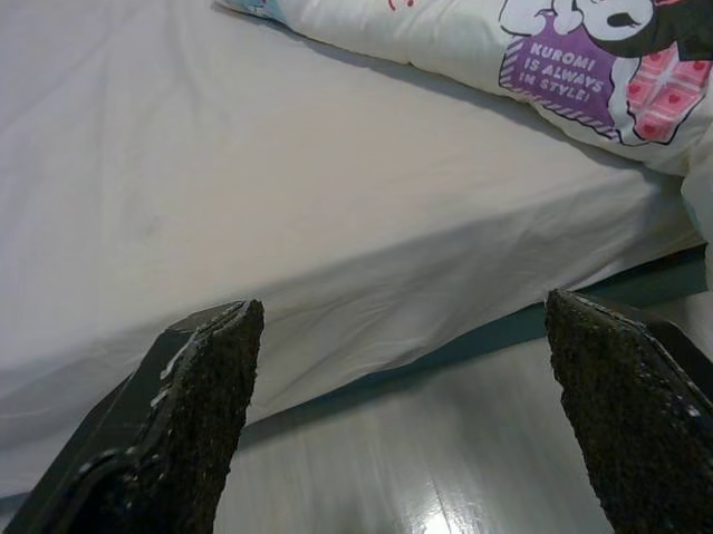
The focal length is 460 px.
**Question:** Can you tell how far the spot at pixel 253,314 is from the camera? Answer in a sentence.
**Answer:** The estimated depth of the spot at pixel 253,314 from the camera is 0.103 m.

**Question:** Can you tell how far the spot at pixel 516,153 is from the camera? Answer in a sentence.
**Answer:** The estimated depth of the spot at pixel 516,153 from the camera is 0.492 m.

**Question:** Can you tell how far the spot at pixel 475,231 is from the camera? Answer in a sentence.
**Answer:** The estimated depth of the spot at pixel 475,231 from the camera is 0.474 m.

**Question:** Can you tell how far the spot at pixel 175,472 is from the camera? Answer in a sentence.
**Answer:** The estimated depth of the spot at pixel 175,472 from the camera is 0.064 m.

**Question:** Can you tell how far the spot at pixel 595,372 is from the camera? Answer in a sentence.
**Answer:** The estimated depth of the spot at pixel 595,372 from the camera is 0.084 m.

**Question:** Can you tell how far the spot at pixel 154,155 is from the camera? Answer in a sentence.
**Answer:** The estimated depth of the spot at pixel 154,155 from the camera is 0.575 m.

